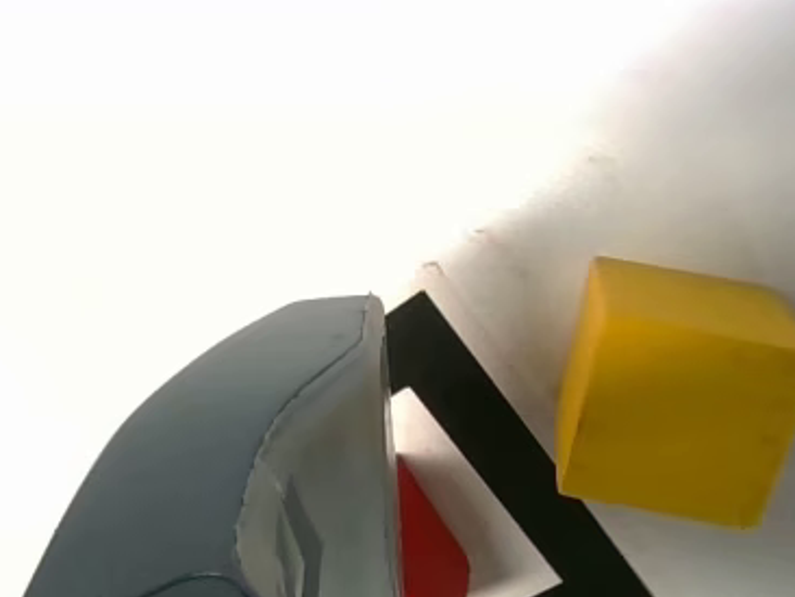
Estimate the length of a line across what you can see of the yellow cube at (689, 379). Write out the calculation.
Actual span ~ 5.3 cm
Edge pixels: (665, 514), (709, 277)
Span in pixels = sqrt((709 - 665)**2 + (514 - 277)**2) = 241 px
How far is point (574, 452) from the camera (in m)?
0.170
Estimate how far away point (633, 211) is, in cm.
18.7
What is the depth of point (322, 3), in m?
0.181
